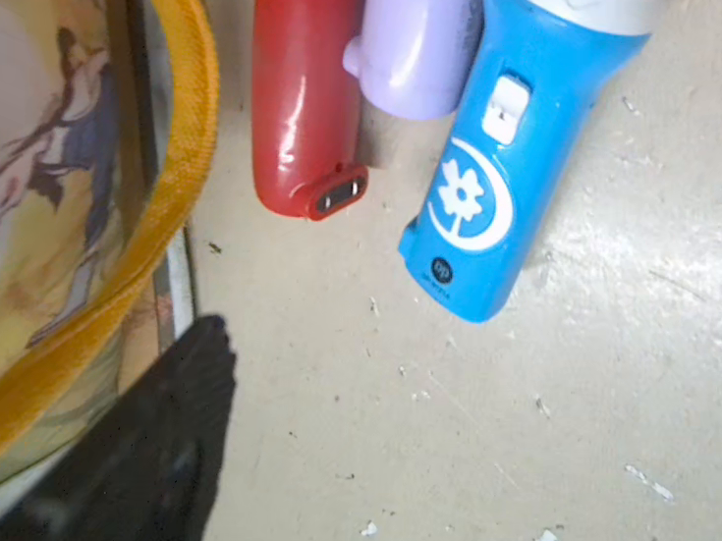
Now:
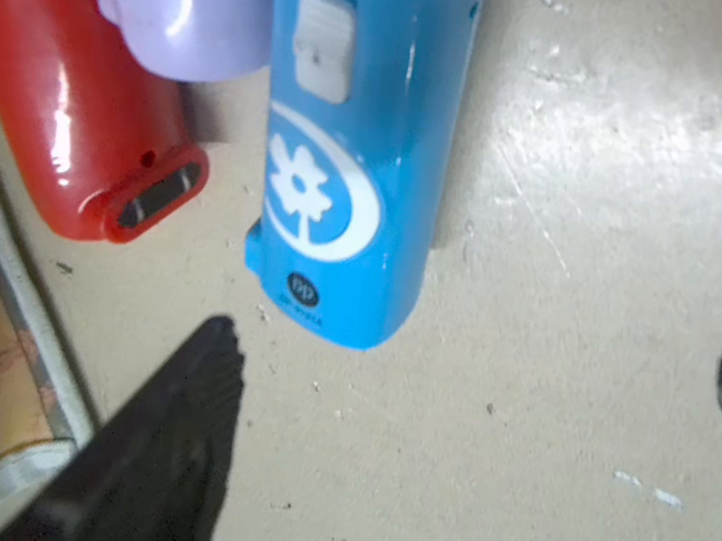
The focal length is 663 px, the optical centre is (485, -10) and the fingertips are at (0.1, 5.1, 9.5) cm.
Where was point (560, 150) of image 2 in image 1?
[623, 208]
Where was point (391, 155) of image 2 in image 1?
[527, 185]
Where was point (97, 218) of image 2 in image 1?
[304, 200]
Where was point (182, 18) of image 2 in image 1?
[402, 77]
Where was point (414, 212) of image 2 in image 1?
[528, 229]
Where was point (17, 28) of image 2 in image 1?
[287, 63]
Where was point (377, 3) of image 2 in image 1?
[541, 90]
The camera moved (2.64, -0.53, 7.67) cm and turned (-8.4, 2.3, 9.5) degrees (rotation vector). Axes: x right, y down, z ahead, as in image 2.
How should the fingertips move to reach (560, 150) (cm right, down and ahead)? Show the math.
Same point in image 1: (623, 208)
Lens distortion: small, but non-square pixels can throw off triangulation
Depth ≈ 13.9 cm
Right of the camera ≈ 1.6 cm
Down from the camera ≈ 3.1 cm
From the fingertips = (right, down, depth) - fingertips = (1.6, 3.1, 13.9) - (0.1, 5.1, 9.5) = (1.5, -2.0, 4.4) cm
Is that point where the fingertips would close? no
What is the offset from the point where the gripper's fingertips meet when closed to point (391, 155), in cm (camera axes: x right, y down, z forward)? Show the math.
Same point in image 1: (527, 185)
Lens distortion: small
Corrected for the turn = (527, 185) rotated by (8.4, -2.3, -9.5) degrees = (522, 76)
Shift in x = 522 - 391 = 131 px
Pixels from centre = 522 - 485 = 37 px
Depth = (focal length · move right - pixels from centre · move ahead) / shift = (663 · 2.64 - 37 · 7.67) / 131 = (1750.32 - 283.79) / 131 = 1466.53 / 131 = 11.2 cm
Right of the camera ≈ -1.6 cm
Down from the camera ≈ 2.6 cm
From the fingertips = (right, down, depth) - fingertips = (-1.6, 2.6, 11.2) - (0.1, 5.1, 9.5) = (-1.7, -2.5, 1.7) cm
Is that point where the fingertips would close? no
